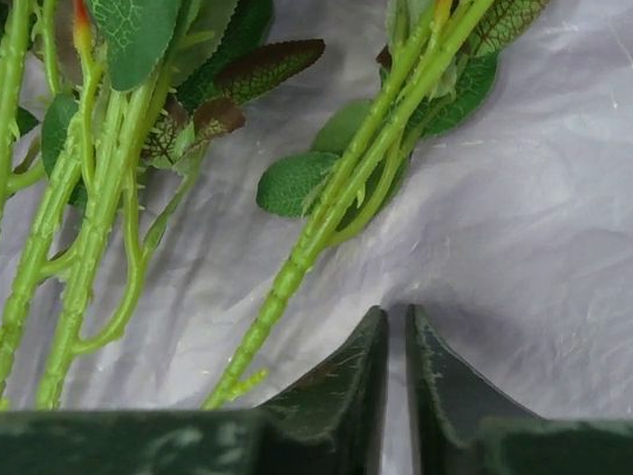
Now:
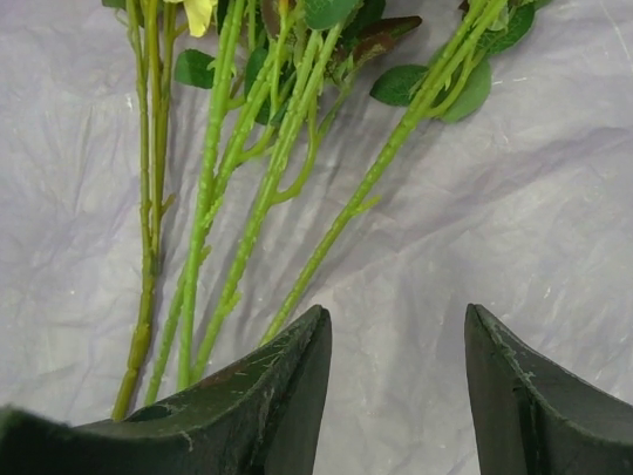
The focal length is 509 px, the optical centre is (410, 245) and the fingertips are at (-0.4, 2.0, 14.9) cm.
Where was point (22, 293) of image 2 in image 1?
out of view
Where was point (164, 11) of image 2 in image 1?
out of view
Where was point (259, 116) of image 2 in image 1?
[74, 198]
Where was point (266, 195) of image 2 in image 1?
[65, 342]
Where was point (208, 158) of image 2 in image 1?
out of view
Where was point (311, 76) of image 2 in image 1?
[111, 169]
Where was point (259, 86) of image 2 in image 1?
[68, 158]
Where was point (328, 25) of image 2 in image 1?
[130, 86]
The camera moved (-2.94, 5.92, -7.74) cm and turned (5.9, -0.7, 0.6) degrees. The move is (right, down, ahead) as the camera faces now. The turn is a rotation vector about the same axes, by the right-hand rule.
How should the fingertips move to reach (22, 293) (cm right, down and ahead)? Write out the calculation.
Match in image 1: out of view, so can't triangulate
Estimated depth ≈ 25.0 cm
Right of the camera ≈ -19.4 cm
Down from the camera ≈ 2.4 cm
Offset = (right, down, depth) - fingertips = (-19.4, 2.4, 25.0) - (-0.4, 2.0, 14.9) = (-19.0, 0.4, 10.1) cm
Between the fingers? no
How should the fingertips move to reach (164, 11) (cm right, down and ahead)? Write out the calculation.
Match in image 1: out of view, so can't triangulate
Estimated depth ≈ 23.7 cm
Right of the camera ≈ -11.6 cm
Down from the camera ≈ -11.0 cm
Offset = (right, down, depth) - fingertips = (-11.6, -11.0, 23.7) - (-0.4, 2.0, 14.9) = (-11.2, -13.0, 8.8) cm
Between the fingers? no
